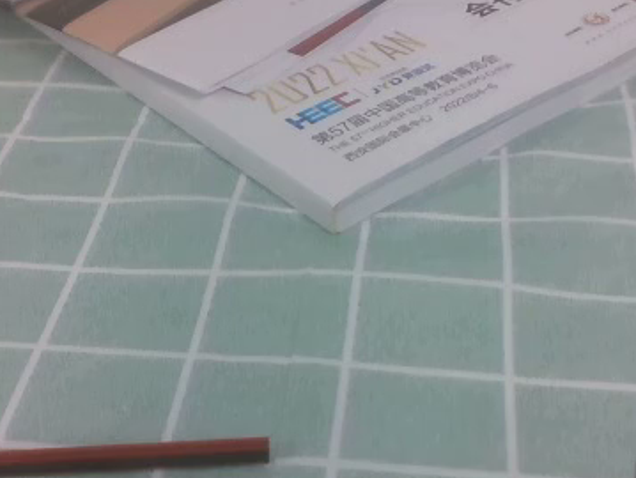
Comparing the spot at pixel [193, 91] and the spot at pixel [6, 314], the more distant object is the spot at pixel [193, 91].
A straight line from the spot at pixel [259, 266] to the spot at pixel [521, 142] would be 4.7in long.
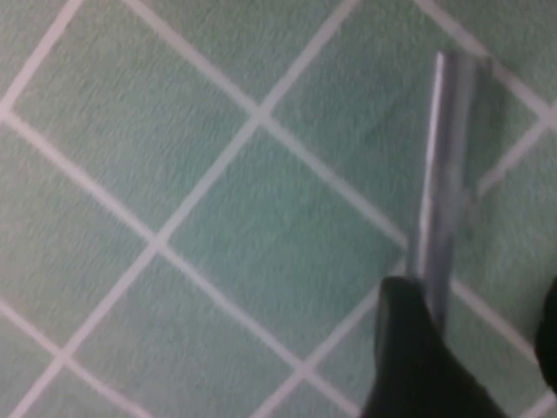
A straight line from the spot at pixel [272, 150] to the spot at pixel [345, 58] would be 1.1in long.
